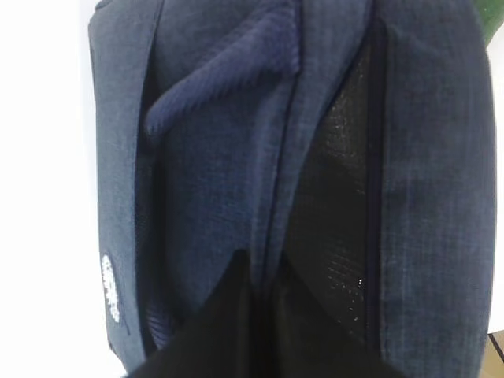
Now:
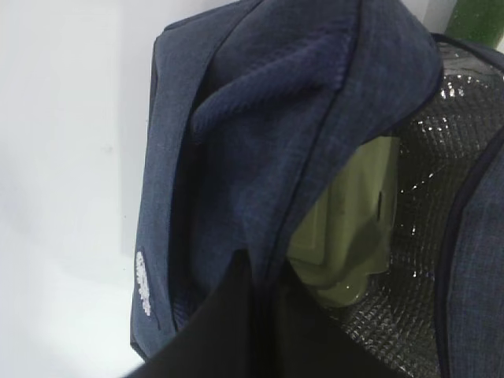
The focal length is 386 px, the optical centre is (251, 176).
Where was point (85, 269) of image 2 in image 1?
[19, 248]
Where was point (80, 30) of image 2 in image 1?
out of view
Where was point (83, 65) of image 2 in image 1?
[49, 26]
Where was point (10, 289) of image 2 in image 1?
out of view
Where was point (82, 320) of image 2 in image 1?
[8, 303]
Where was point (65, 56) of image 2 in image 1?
[29, 11]
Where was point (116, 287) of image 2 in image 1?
[53, 270]
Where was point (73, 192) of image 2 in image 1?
[17, 163]
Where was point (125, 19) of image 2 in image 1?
out of view
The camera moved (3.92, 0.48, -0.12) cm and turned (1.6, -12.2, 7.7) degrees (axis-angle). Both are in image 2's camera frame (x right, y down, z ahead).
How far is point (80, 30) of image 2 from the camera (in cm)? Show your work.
Same point in image 1: out of view, so can't triangulate
Depth by eye ~ 31.2 cm
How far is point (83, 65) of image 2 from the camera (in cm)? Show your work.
Same point in image 1: (49, 26)
Lens distortion: small
Without the rotation = (49, 26) rotated by (-1.6, 12.2, -7.7) degrees = (130, 71)
Parallax in x = 130 - 83 = 47 px
Pixels from centre = 130 - 251 = -121 px
Depth = (focal length * move right - pixels from centre * move ahead) / parallax = (386 * 3.92 - (-121) * (-0.12)) / 47 = (1513.12 - 14.52) / 47 = 1498.6 / 47 = 31.9 cm
